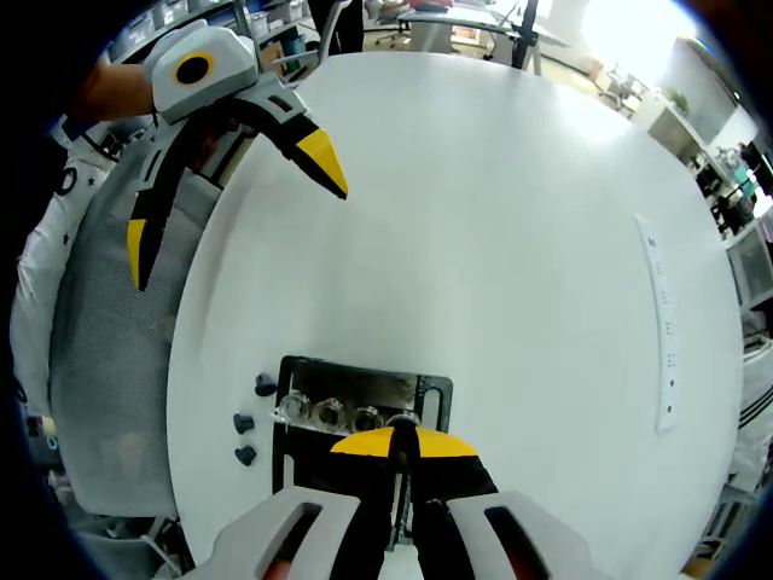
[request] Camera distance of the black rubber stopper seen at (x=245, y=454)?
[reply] 16.4 cm.
